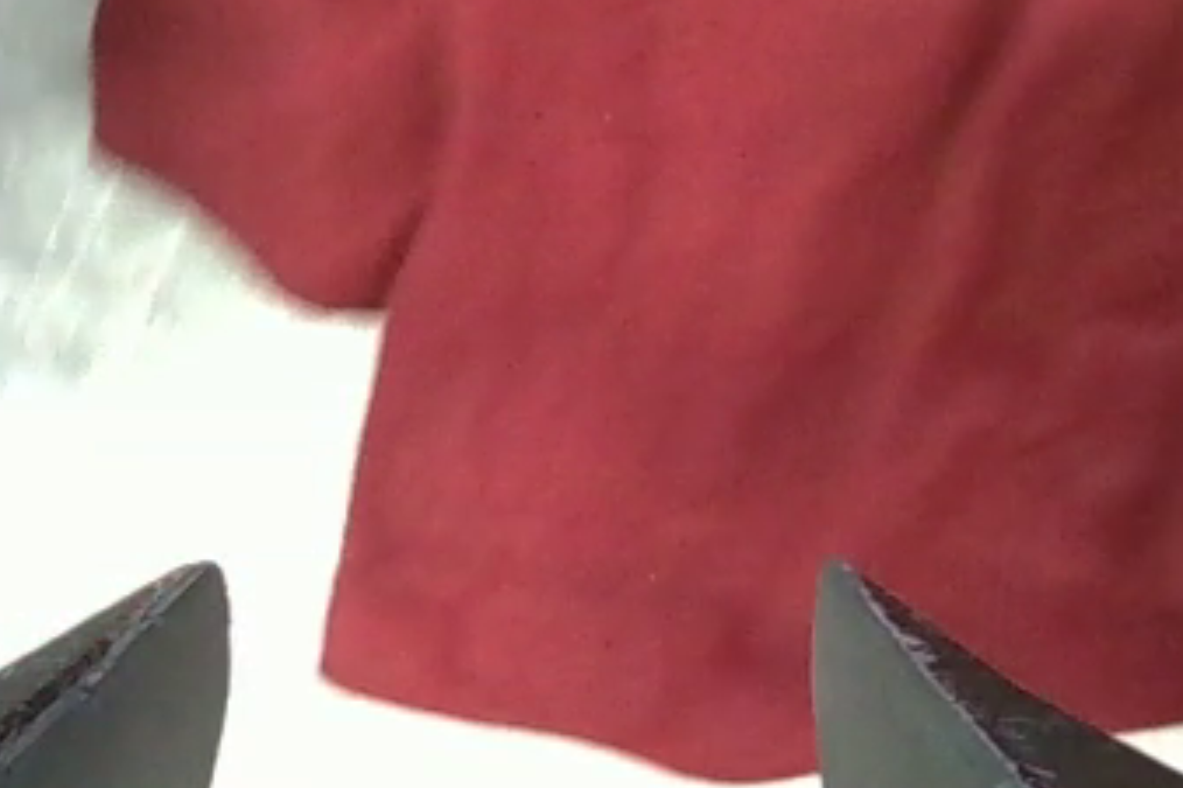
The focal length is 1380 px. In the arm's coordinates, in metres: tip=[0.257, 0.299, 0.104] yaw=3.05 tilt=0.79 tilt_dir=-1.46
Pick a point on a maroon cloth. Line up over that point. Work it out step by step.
Maroon cloth: at (981, 99)
Going straight down, the gripper lands at: (647, 487)
Error right in the picture ≈ 0.053 m
Error up in the picture ≈ 0.063 m
Picture right, in the arm's axes = (cos(yaw), sin(yaw)) = (cos(3.05), sin(3.05)) = (-0.996, 0.091)
Picture up, in the arm's axes = (-sin(yaw), cos(yaw)) = (-0.091, -0.996)
Move = error right × picture right + error up × picture up = 0.053 × (-0.996, 0.091) + 0.063 × (-0.091, -0.996) = (-0.059, -0.058) m
New position = tip + move = (0.257, 0.299) + (-0.059, -0.058) = (0.198, 0.241) m
Distance to move = √((-0.059)² + (-0.058)²) = 0.083 m
Lined up to begin with (within 0.02 m)? 0.083 ≥ 0.02, so no
